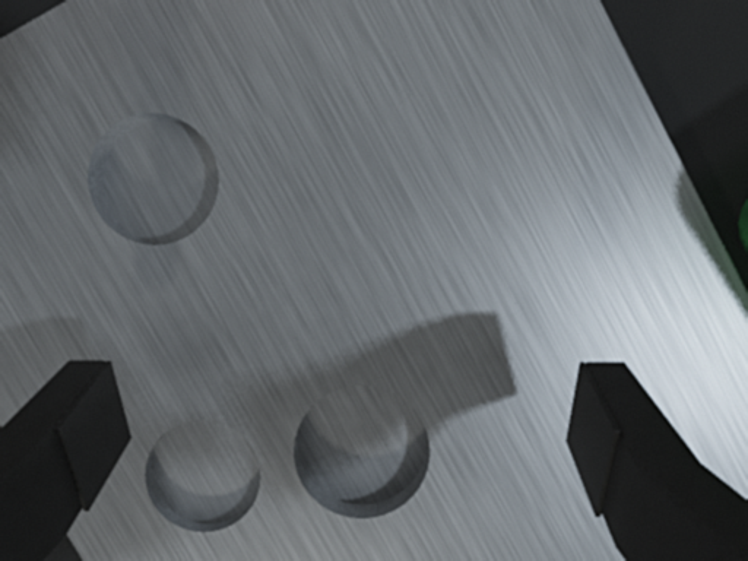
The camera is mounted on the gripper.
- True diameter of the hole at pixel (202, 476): 29 mm
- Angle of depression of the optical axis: 86°
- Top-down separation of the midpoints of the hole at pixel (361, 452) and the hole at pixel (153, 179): 85 mm
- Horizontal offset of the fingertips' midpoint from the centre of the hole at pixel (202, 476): 45 mm
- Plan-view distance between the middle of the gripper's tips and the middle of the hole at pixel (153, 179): 67 mm
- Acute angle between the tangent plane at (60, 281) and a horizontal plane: 0°
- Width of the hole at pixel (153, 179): 32 mm
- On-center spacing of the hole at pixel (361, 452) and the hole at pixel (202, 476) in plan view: 40 mm
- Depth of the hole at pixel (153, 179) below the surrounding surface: 8 mm
